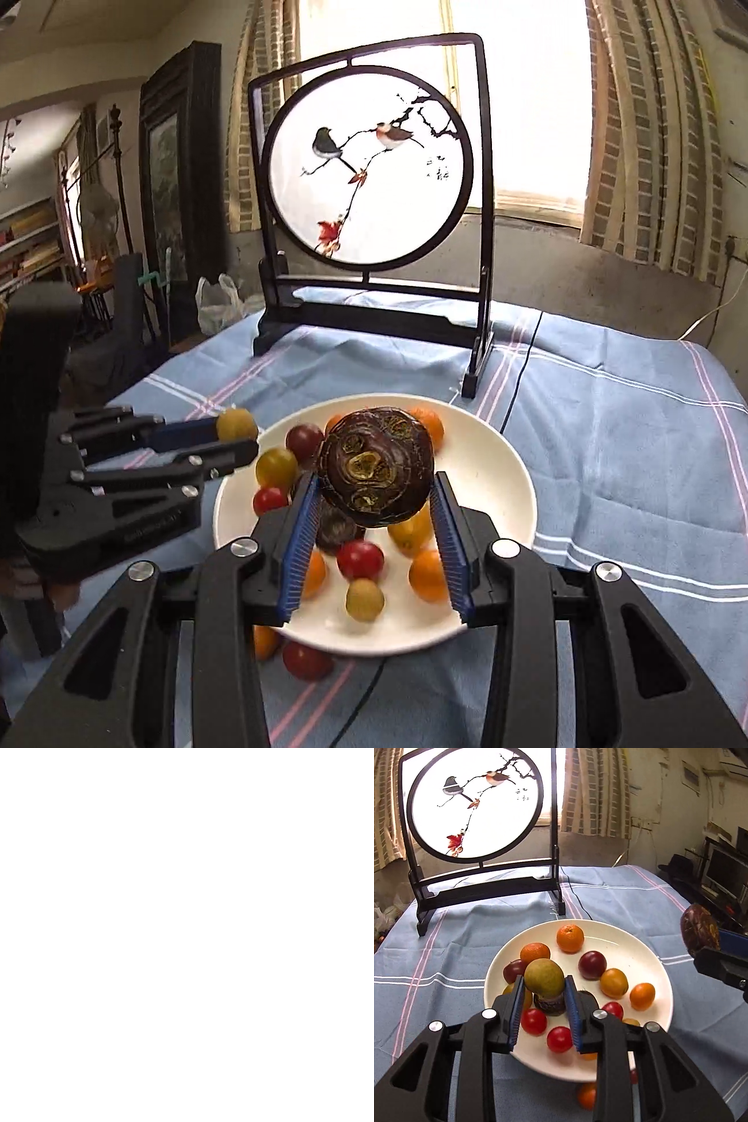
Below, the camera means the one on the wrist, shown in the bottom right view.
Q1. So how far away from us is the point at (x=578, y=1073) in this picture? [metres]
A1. Depth: 0.135 metres.

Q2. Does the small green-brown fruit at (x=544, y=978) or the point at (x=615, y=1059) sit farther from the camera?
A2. Probably the small green-brown fruit at (x=544, y=978).

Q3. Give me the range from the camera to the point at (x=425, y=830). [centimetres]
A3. 23.9 centimetres or so.

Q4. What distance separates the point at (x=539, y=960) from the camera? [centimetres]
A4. Maybe 11.9 centimetres.

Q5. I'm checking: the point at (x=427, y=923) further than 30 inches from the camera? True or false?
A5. false

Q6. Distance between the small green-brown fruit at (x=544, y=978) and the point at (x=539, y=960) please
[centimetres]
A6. Looks like 1.6 centimetres.

